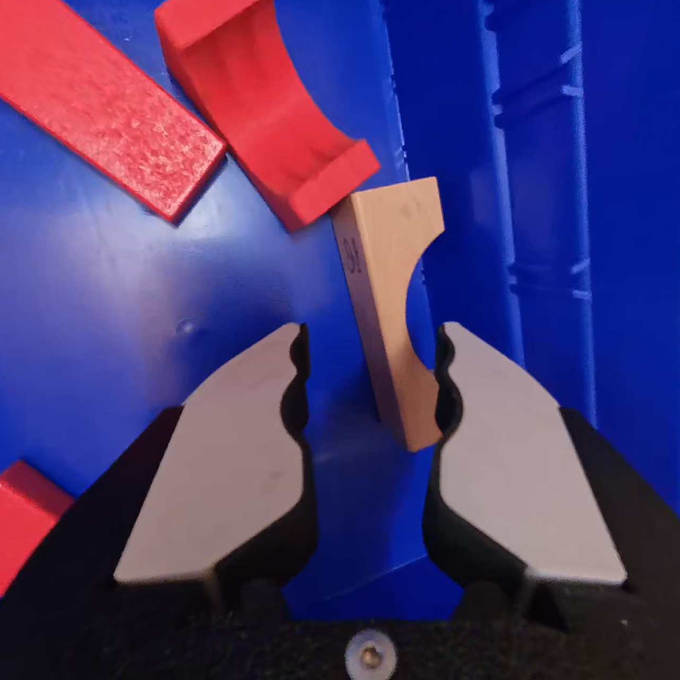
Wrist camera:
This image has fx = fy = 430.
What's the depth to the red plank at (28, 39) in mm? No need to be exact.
121 mm
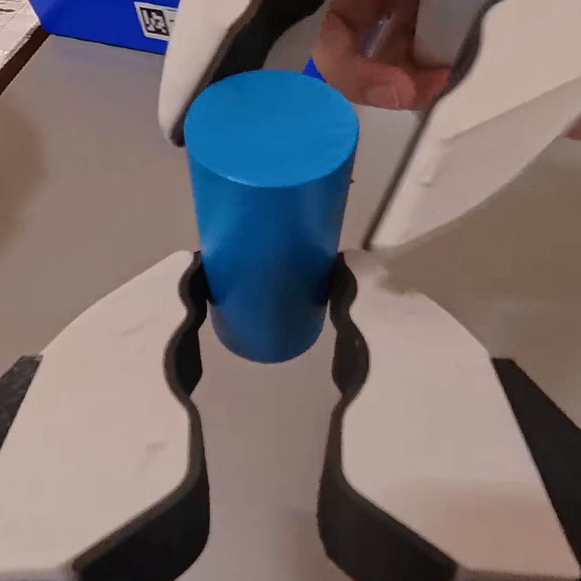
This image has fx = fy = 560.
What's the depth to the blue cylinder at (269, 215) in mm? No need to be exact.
93 mm
